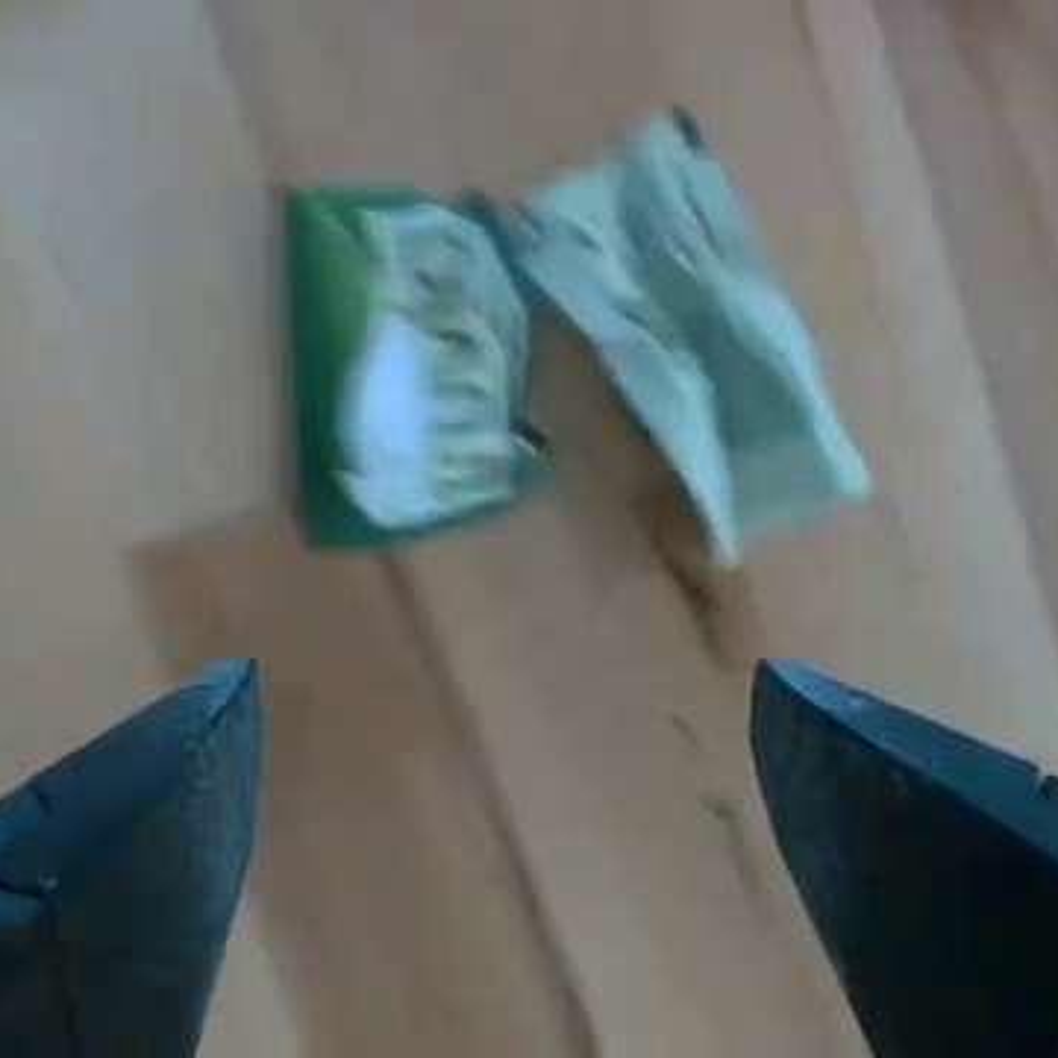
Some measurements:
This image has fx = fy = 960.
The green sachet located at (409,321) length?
roughly 4.9 centimeters
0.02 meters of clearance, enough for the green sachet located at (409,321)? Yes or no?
no
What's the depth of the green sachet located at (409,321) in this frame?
roughly 13.6 centimeters
